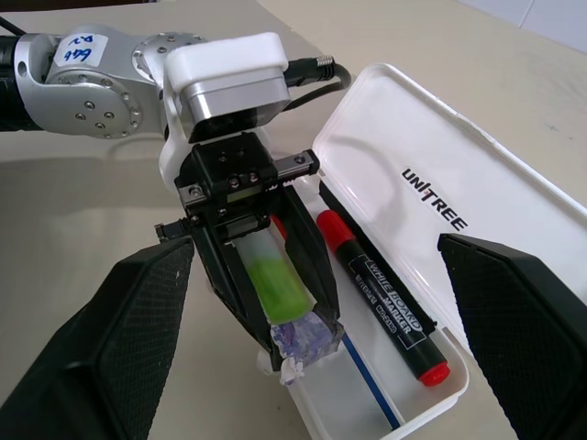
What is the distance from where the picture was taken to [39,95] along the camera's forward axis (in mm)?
208

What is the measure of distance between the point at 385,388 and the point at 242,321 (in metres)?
0.088

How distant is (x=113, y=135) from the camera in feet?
0.778

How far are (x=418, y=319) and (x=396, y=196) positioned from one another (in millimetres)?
78

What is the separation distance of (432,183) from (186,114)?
14.9 centimetres

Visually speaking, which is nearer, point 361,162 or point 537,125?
point 361,162

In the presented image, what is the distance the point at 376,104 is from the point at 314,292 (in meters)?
0.143

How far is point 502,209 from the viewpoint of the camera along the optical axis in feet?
0.624

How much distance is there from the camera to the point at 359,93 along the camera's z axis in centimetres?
26.0

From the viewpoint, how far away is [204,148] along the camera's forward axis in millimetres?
174

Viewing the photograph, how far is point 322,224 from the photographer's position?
248 millimetres

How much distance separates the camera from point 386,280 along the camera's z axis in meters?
0.215

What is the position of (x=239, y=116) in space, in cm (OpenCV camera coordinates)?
(-2.1, -4.4, 15.5)

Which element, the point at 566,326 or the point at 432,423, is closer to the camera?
the point at 566,326

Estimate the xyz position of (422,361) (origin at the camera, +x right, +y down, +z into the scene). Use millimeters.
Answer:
(70, 74, 186)

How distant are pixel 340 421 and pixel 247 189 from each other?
0.125m

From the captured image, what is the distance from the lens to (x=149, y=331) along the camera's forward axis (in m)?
0.071

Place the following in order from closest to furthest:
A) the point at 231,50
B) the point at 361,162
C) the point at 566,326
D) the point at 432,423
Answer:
the point at 566,326, the point at 231,50, the point at 432,423, the point at 361,162

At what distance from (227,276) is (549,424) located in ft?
0.418

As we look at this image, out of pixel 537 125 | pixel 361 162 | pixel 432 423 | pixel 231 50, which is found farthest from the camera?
pixel 537 125

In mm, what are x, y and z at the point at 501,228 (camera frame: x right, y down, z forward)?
(113, 5, 190)

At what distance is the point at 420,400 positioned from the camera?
7.37 inches

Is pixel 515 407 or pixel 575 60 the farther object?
pixel 575 60
